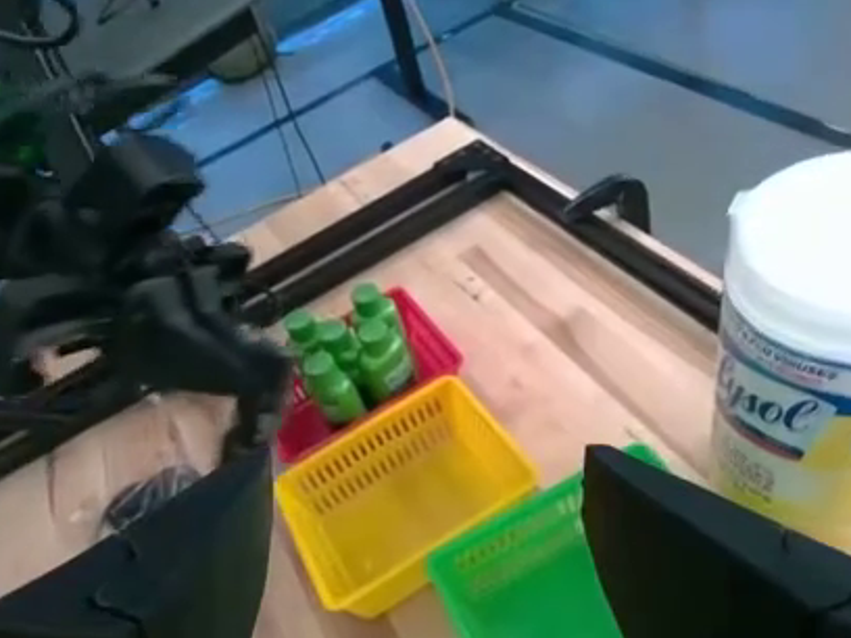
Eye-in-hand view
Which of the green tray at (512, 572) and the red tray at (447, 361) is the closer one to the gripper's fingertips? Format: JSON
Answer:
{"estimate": "green tray"}
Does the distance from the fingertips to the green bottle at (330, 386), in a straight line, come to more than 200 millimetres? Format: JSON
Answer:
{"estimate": true}
